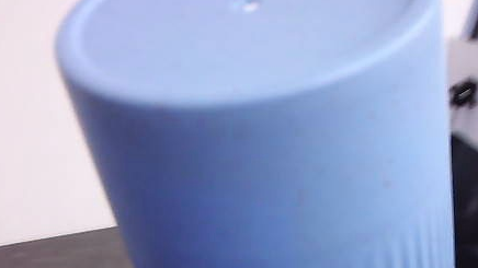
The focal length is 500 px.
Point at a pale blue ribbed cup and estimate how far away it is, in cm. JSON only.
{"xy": [255, 85], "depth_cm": 6.2}
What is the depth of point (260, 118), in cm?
6.2
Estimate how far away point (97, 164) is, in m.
0.077
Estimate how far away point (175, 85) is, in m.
0.063
